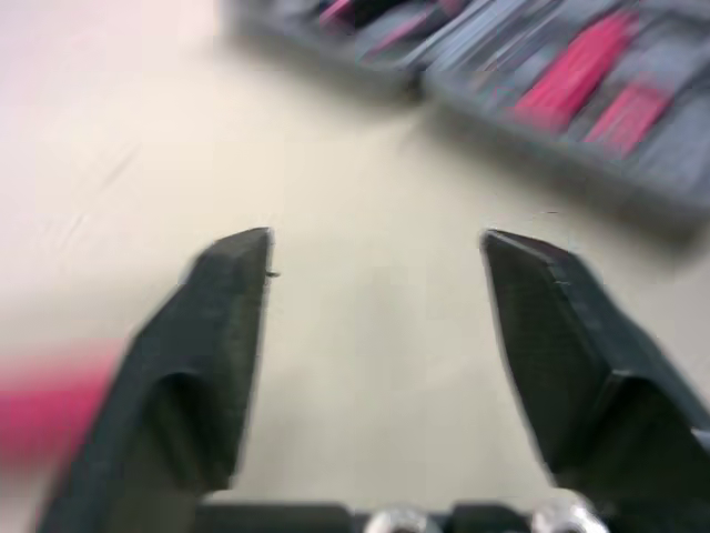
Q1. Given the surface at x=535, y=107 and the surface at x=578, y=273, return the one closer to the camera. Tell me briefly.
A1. The surface at x=578, y=273 is closer.

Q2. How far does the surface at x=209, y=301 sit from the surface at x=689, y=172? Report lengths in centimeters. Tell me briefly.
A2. Somewhere around 17.7 centimetres.

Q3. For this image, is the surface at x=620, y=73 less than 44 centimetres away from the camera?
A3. yes

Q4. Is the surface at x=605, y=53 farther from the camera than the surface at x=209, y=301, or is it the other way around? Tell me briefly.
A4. The surface at x=605, y=53, I'd say.

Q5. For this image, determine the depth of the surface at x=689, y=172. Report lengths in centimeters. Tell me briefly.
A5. Approximately 15.8 centimetres.

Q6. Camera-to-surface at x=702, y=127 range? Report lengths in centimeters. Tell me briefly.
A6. Looks like 17.6 centimetres.

